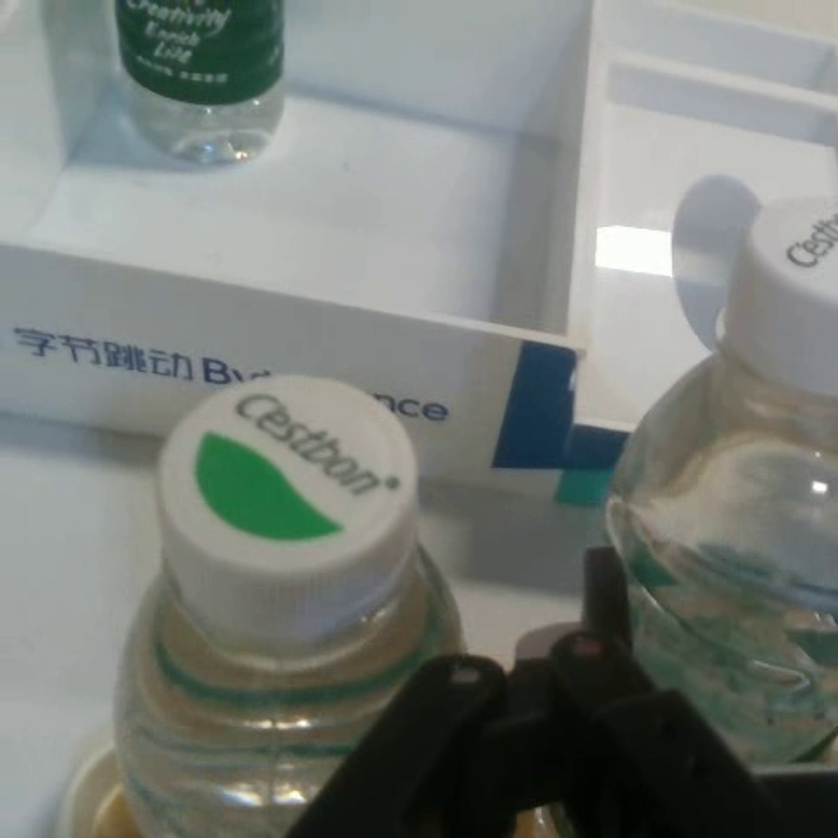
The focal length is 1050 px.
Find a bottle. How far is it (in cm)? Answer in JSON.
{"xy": [297, 603], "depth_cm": 13.0}
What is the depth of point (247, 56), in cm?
39.0
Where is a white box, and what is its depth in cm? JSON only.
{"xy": [486, 226], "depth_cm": 44.1}
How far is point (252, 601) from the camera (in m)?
0.13
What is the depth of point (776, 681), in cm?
17.5
